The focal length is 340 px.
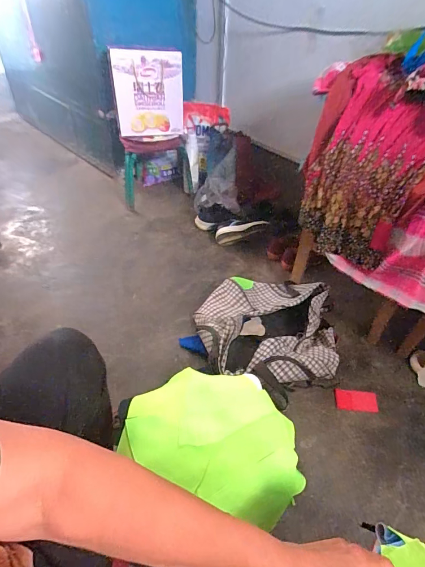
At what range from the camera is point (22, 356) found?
582 mm

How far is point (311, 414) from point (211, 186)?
1182mm

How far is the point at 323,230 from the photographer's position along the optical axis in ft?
3.512

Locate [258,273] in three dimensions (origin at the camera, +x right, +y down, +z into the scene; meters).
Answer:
(0.202, -0.037, 1.489)

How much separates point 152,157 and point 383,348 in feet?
4.507

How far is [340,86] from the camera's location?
1016 mm

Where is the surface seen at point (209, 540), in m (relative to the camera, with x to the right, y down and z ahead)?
(-0.002, 0.215, 0.267)

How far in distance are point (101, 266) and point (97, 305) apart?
241 millimetres

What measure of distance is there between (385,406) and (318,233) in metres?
0.588

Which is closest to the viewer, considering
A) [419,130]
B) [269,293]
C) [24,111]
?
[419,130]

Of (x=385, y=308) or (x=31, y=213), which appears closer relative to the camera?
(x=385, y=308)

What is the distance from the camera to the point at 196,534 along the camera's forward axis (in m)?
0.268

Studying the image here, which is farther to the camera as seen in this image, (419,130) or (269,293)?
(269,293)

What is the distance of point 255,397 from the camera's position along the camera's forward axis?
0.666 meters

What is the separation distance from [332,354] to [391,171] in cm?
55.2

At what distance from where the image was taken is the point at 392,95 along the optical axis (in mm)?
917

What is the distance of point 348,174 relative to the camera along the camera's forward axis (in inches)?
38.80

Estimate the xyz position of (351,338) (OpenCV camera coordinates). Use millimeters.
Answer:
(524, 212, 1246)

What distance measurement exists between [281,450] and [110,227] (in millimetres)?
1374

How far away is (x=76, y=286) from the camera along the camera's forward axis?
1.344 m

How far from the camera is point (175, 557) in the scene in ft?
0.881

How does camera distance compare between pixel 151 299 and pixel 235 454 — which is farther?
pixel 151 299

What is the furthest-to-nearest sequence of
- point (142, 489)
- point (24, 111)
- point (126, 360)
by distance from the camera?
point (24, 111) → point (126, 360) → point (142, 489)
